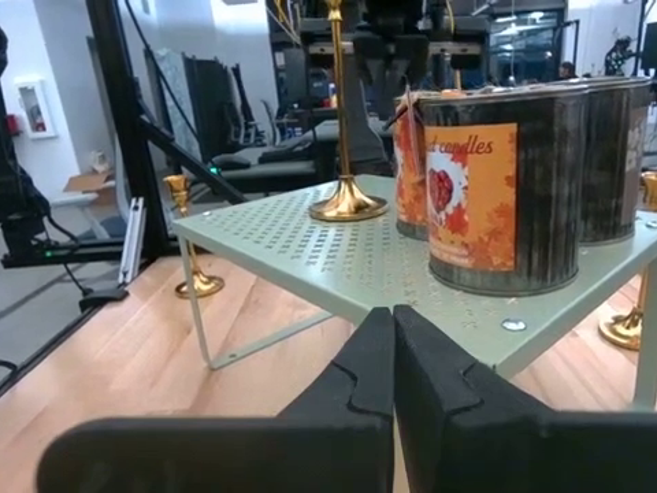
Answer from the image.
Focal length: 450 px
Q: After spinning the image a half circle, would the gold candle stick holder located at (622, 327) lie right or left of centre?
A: left
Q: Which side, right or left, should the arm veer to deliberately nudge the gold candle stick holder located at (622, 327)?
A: right
